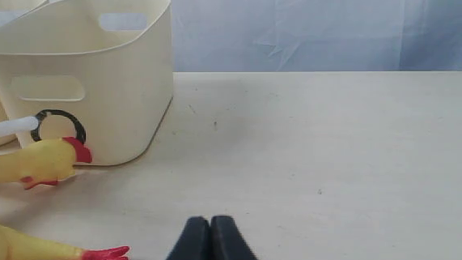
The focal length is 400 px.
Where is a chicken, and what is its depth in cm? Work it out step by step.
Pixel: (44, 163)
Opposite edges: (18, 150), (24, 187)
Size in the image = sqrt((24 - 18)^2 + (187 - 150)^2) = 37 px
Actual size ≈ 4.1 cm
Depth = focal length * actual size / size in the image = 400 * 4.1 / 37 = 44.3 cm
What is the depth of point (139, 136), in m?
0.464
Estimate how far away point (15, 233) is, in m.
0.348
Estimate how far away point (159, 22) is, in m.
0.477
